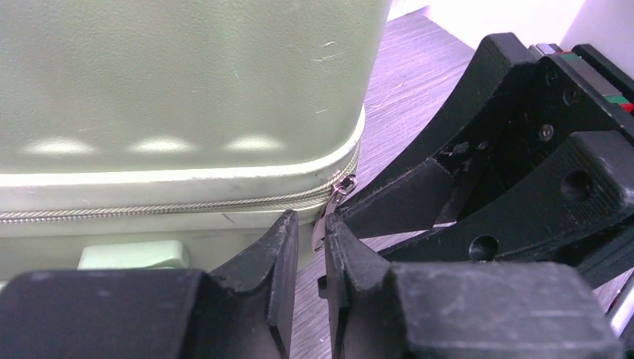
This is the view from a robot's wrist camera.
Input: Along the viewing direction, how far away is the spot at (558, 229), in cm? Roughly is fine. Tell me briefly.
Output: Relative to the camera, the spot at (558, 229) sits at a depth of 8 centimetres.
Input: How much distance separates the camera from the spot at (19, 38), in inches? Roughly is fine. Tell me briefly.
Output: The spot at (19, 38) lies at roughly 3 inches from the camera.
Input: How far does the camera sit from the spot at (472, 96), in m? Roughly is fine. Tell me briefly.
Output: The range from the camera to the spot at (472, 96) is 0.12 metres.
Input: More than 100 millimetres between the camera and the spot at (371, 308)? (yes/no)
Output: No.
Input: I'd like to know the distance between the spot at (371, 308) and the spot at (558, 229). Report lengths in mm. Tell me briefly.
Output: distance from the spot at (371, 308) to the spot at (558, 229) is roughly 69 millimetres
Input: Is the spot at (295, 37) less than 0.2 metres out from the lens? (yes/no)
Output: Yes.
